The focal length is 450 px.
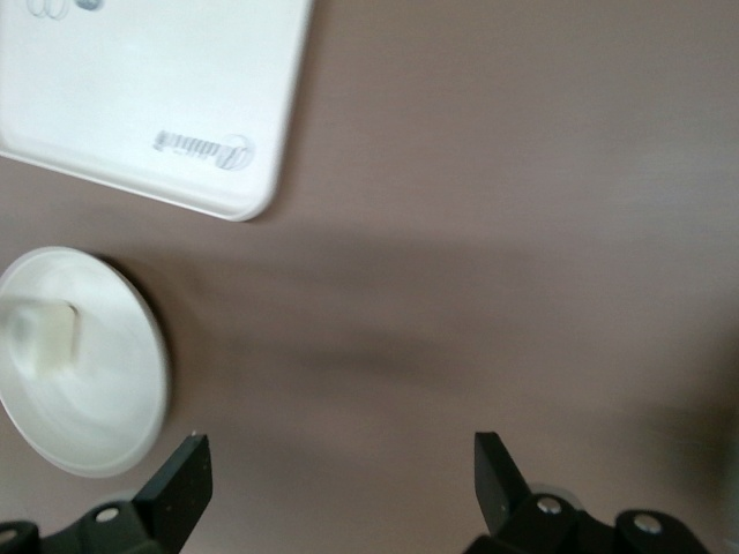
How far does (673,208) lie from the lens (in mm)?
252

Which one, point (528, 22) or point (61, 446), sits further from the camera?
point (61, 446)

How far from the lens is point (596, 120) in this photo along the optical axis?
260mm

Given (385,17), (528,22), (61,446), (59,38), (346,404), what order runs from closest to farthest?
(528,22) < (385,17) < (346,404) < (59,38) < (61,446)

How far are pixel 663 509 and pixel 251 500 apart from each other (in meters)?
0.30

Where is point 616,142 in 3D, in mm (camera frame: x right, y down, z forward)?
(142, -79, 258)

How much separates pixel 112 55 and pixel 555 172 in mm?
353

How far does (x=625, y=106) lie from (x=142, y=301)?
0.37 metres

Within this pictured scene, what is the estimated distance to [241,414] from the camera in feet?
1.18

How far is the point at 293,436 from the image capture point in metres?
0.35

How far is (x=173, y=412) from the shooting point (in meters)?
0.38

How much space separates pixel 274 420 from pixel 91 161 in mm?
267

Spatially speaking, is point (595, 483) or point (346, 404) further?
point (346, 404)

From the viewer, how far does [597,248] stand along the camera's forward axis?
26.7 centimetres

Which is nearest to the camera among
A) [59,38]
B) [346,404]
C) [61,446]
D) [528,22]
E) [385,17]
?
[528,22]

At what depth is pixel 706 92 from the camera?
24.2cm

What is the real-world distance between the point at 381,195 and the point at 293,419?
0.603 feet

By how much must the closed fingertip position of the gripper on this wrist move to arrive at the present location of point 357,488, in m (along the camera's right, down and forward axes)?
(-0.001, 0.099, 0.172)

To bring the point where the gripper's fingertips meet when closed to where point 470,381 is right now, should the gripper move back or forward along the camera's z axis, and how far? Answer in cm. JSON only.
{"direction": "forward", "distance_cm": 13.6}

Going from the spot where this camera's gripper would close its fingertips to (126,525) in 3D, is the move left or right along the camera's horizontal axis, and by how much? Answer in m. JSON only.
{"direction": "left", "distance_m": 0.044}

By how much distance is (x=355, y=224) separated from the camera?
1.026 feet

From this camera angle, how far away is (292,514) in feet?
1.17

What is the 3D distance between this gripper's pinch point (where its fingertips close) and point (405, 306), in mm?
154

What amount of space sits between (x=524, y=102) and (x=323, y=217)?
151 mm

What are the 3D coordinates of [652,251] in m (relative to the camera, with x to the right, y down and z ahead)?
(0.163, -0.016, 0.258)

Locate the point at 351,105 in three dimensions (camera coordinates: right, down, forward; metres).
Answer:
(-0.014, -0.118, 0.304)

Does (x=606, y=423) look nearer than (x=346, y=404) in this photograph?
Yes
